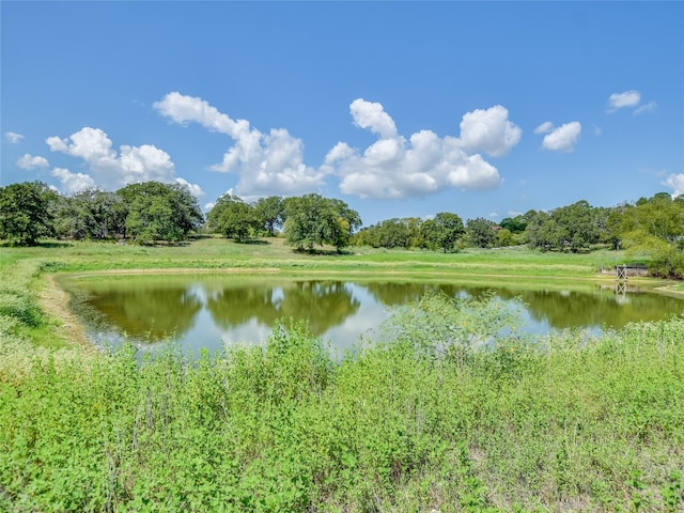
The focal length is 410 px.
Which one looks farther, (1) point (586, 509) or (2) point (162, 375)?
(2) point (162, 375)

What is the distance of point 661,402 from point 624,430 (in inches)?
50.4

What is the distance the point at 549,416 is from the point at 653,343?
8457 millimetres

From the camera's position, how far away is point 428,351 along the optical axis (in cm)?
1163

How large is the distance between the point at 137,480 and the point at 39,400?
3804mm

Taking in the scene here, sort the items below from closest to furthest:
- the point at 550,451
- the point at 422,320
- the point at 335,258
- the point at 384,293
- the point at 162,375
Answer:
the point at 550,451
the point at 162,375
the point at 422,320
the point at 384,293
the point at 335,258

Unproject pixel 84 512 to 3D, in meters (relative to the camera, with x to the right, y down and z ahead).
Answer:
(-2.84, 2.83, 4.48)

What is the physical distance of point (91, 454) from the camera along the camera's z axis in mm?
5426

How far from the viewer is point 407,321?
492 inches

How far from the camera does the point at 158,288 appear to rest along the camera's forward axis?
3822cm

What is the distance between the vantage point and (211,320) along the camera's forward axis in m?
23.4

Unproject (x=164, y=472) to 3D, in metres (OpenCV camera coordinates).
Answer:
(-2.17, 2.64, 4.95)

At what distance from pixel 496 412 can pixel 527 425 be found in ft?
1.98

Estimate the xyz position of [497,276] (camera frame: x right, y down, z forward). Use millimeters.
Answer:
(21512, 2735, 56125)

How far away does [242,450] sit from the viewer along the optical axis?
5.95 m

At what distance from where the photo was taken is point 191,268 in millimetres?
56844

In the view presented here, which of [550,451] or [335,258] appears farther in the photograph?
[335,258]

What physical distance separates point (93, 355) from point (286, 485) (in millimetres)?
10536

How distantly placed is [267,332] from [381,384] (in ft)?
40.4

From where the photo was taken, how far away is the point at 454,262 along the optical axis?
6544cm

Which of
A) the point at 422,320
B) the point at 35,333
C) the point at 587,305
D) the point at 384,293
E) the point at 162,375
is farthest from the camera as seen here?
the point at 384,293

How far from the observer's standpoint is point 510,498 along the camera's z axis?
5625 millimetres
